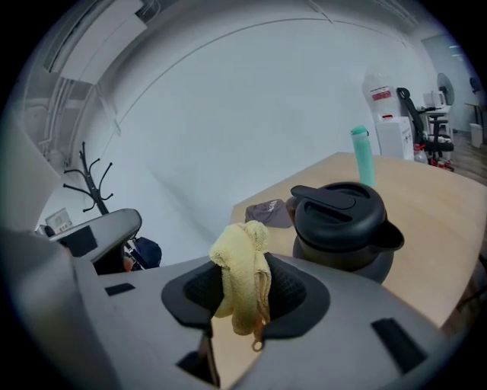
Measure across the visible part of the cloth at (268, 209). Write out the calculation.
Actual span ≈ 10.7 cm
Edge pixels: (268, 201), (268, 225)
Span in the image = 225 − 201 = 24 px
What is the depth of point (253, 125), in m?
0.796
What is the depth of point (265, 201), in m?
0.745
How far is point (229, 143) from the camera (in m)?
0.851
